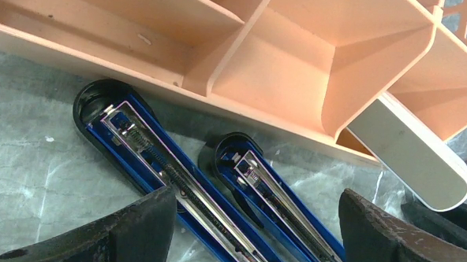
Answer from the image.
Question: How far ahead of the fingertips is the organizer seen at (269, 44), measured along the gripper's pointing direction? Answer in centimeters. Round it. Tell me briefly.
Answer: Still 8 centimetres.

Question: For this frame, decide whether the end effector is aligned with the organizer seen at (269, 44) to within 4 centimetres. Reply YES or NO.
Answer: YES

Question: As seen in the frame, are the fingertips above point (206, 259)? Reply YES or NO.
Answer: YES.

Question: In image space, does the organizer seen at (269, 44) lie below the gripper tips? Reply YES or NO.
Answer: NO.

